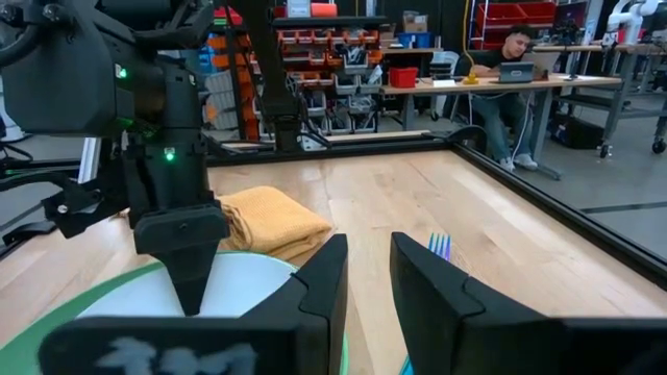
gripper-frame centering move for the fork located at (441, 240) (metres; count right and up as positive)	0.113, -0.141
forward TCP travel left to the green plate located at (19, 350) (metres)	0.089
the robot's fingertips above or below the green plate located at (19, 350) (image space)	above
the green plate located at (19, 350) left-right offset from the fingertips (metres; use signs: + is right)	-0.242
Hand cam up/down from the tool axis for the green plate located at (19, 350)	down
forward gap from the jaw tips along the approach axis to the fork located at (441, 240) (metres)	0.253
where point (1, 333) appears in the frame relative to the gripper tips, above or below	below
